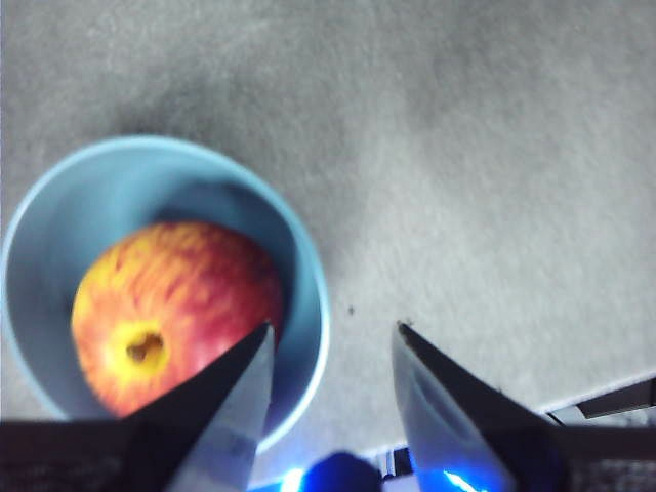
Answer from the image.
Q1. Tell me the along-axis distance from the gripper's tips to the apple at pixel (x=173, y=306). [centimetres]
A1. 1.5 cm.

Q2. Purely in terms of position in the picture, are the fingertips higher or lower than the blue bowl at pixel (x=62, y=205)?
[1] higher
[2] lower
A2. 2

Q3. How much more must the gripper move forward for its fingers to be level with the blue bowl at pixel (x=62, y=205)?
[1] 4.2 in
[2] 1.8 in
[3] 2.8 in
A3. 2

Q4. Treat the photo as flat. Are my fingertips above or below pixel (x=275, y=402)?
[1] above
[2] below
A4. 1

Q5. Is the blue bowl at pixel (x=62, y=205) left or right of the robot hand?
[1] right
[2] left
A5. 2

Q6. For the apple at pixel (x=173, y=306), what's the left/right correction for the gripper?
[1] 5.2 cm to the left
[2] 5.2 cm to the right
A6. 1

